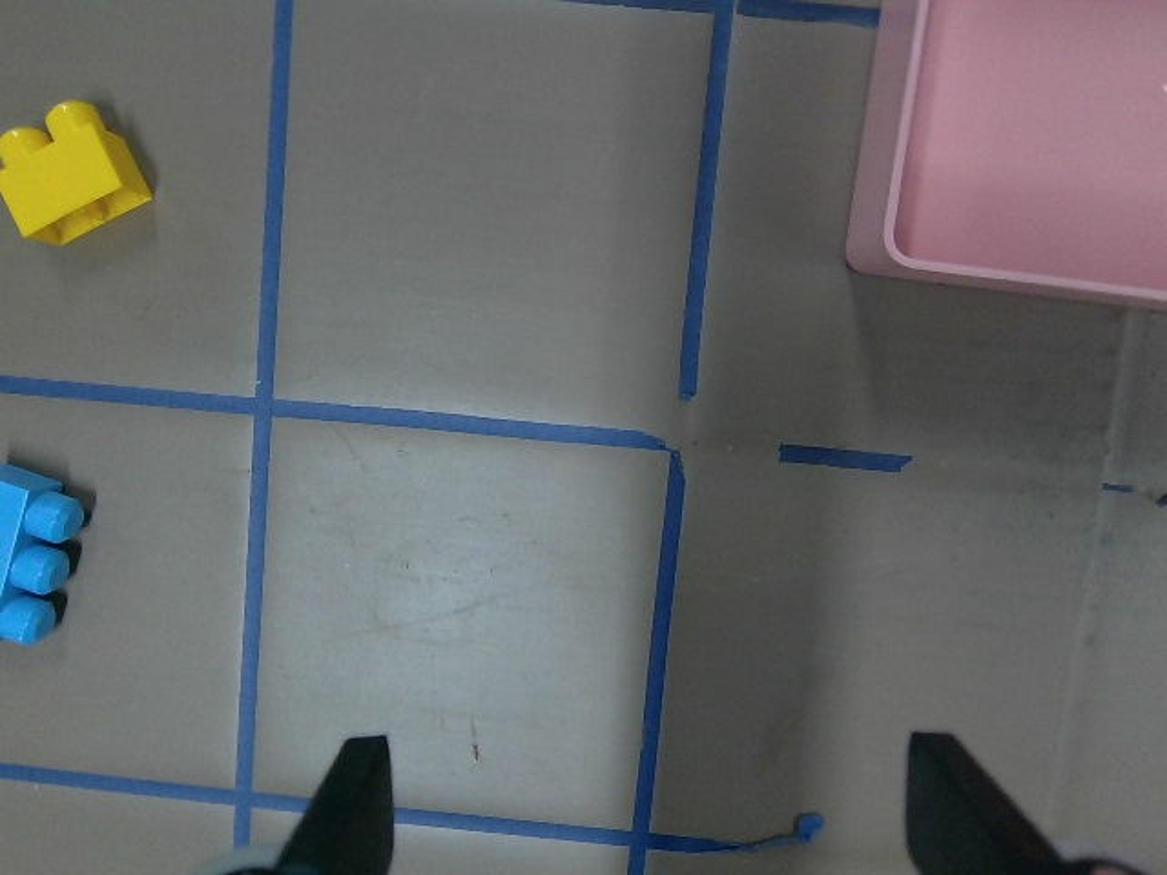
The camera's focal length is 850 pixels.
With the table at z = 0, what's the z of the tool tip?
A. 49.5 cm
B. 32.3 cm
B
